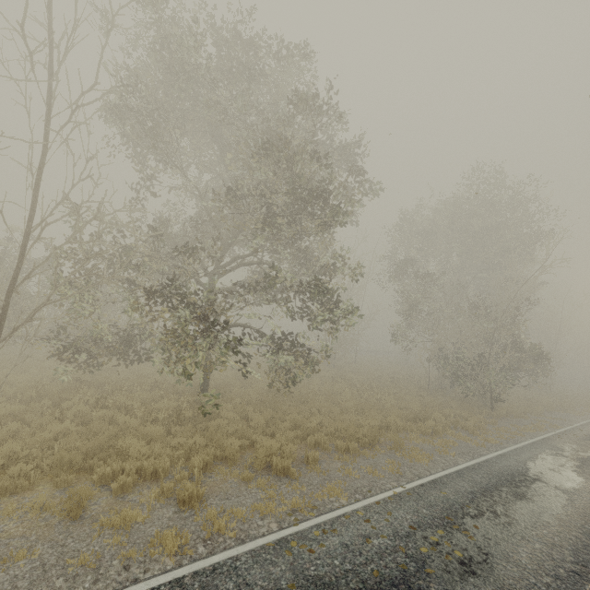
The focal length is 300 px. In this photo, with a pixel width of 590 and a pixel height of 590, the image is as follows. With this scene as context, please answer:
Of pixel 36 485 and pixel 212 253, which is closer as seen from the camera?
pixel 36 485

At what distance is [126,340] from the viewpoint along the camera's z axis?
13242 mm

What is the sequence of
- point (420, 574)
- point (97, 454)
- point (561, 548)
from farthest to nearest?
1. point (97, 454)
2. point (561, 548)
3. point (420, 574)

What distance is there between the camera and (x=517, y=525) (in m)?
6.66

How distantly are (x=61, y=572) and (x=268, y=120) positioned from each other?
12.9 meters

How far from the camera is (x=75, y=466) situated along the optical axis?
6.99 m

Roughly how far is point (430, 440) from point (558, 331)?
27247mm

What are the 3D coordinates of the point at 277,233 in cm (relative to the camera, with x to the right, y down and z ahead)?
(-67, -240, 1155)

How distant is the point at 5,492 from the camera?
6062 millimetres

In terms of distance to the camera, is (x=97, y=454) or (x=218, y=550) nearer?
(x=218, y=550)

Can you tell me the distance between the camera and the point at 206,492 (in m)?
6.90

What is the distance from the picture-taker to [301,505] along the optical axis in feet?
22.5

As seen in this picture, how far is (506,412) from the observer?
61.8 feet

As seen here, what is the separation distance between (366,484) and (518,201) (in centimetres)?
2154

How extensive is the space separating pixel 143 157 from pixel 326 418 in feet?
47.0

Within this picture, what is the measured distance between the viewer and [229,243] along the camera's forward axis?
46.0 ft

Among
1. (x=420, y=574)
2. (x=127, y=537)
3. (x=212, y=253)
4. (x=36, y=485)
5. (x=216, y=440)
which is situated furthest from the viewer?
(x=212, y=253)

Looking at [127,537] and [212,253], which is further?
[212,253]

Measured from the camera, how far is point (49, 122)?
8.42 meters

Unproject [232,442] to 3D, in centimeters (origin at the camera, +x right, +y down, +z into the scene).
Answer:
(-188, 444, 891)

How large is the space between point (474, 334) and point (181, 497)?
1943cm

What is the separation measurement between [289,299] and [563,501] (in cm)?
996

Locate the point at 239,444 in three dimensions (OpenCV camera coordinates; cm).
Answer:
(-170, 456, 898)
